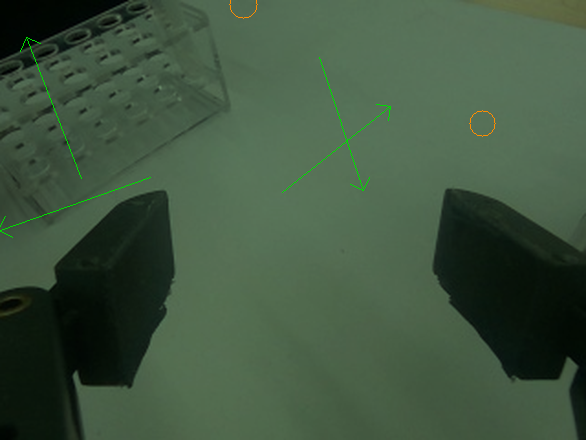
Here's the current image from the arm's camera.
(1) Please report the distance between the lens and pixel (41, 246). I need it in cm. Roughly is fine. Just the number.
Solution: 24
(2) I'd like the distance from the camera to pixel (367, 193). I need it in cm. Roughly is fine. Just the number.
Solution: 24
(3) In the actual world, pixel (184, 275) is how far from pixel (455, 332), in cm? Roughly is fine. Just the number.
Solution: 14
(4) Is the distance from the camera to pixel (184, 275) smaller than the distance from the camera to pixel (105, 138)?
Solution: yep
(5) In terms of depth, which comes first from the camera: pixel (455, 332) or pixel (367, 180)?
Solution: pixel (455, 332)
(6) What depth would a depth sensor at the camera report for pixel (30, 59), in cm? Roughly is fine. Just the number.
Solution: 24
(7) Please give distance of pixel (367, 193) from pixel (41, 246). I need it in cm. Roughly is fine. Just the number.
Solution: 20
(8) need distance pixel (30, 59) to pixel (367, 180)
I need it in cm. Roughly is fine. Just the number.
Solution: 23
